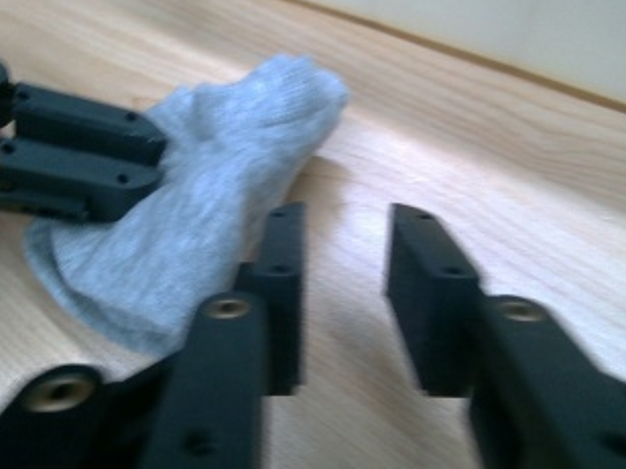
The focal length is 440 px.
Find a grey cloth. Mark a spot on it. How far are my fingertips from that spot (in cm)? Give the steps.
Where the fingertips would meet: at (345, 250), depth ≈ 11.2 cm
Grey cloth: at (129, 271), depth ≈ 11.1 cm
Forward = object depth − fingertip depth = 11.1 − 11.2 = -0.1 cm
Right of the fingertips ≈ -5.4 cm
Down from the fingertips ≈ 0.5 cm
Distance = √(forward² + right² + down²) = √((-0.1)² + (-5.4)² + 0.5²) = 5.4 cm
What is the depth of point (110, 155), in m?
0.128
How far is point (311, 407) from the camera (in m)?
0.115
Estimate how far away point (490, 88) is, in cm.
16.1
